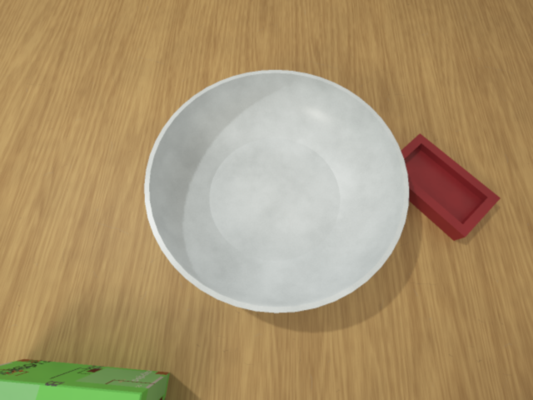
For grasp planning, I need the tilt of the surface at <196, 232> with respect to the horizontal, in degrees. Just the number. 37
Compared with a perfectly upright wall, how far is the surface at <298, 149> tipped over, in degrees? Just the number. 90
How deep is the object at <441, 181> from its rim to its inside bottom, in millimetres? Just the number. 8
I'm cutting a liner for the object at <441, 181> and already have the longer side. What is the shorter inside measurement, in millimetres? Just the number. 40
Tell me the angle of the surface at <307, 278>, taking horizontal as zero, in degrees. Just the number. 40
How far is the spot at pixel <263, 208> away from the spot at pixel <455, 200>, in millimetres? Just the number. 187
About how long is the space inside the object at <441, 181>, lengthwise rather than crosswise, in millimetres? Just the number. 78
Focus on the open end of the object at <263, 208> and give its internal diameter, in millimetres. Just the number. 206
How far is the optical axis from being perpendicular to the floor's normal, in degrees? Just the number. 70
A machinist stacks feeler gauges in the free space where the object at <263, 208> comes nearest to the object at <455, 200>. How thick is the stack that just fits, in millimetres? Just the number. 17
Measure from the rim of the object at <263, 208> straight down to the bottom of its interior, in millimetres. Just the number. 51
